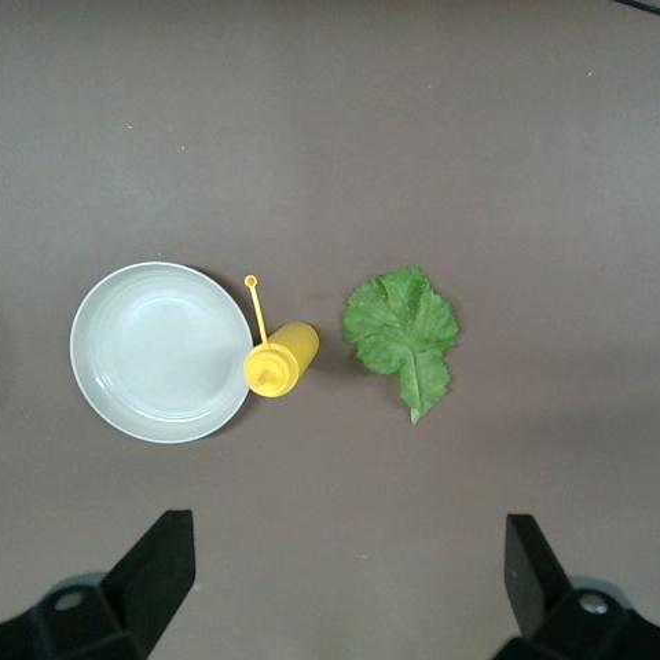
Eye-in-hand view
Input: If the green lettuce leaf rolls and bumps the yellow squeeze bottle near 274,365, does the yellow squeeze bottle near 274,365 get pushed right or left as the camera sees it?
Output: left
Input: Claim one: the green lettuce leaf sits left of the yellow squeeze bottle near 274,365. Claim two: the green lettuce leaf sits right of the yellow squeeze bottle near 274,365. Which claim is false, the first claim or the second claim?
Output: the first claim
